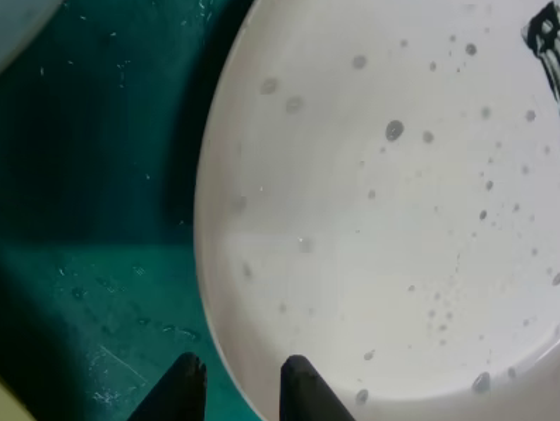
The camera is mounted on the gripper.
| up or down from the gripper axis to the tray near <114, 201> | Up. |
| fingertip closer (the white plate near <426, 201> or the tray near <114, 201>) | The tray. |
